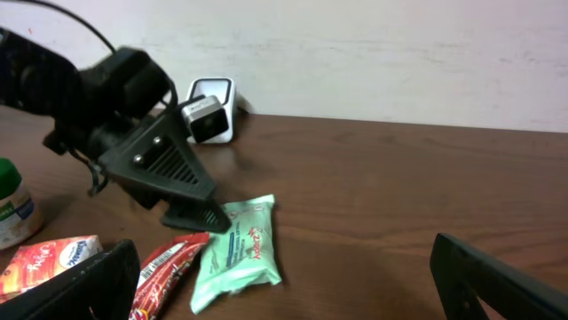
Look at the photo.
Q1. Would a small leftward step of the gripper, as seen by the wrist camera, shrink its side-to-side gap to the orange packet @ x=44, y=259?
A1. yes

Q2. In a 180-degree rotated copy of this photo, is the gripper to the right of the orange packet @ x=44, y=259?
A2. no

Q3. If this picture were projected onto a screen, which side would the green-lidded jar @ x=20, y=214 be on for the audience in front: left or right?
A3. left

